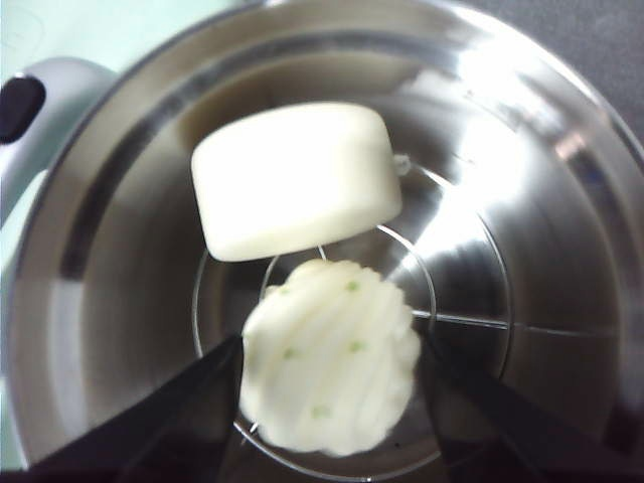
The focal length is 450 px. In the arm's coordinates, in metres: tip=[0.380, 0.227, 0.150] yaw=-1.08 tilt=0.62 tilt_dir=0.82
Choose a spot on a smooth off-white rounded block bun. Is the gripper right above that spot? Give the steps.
Smooth off-white rounded block bun: pixel (297, 180)
Where the gripper would land: (333, 348)
Offset right in the image ≈ -0.007 m
Offset up in the image ≈ 0.044 m
Image right, in the arm's axes = (cos(yaw), sin(yaw)) = (cos(-1.08), sin(-1.08)) = (0.471, -0.882)
Image up, in the arm's axes = (-sin(yaw), cos(yaw)) = (0.882, 0.471)
Move = offset right * image right + offset up * image up = -0.007 * (0.471, -0.882) + 0.044 * (0.882, 0.471) = (0.036, 0.027) m
New position = tip + move = (0.380, 0.227) + (0.036, 0.027) = (0.416, 0.254) m
Length of the move = sqrt(0.036^2 + 0.027^2) = 0.045 m
Lined up (within 0.02 m)? 0.045 >= 0.02, so no
